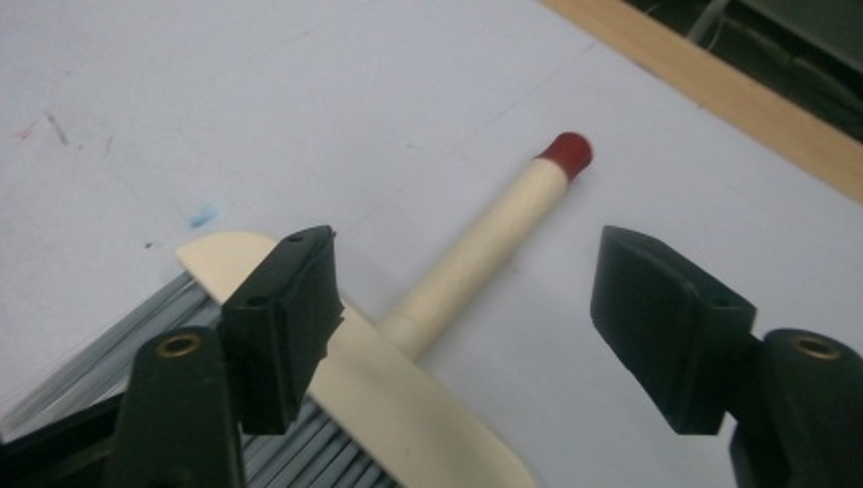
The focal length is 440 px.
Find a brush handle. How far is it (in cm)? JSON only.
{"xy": [418, 320], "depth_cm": 16.9}
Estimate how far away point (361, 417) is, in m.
0.14
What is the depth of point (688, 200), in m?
0.24
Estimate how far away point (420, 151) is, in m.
0.23
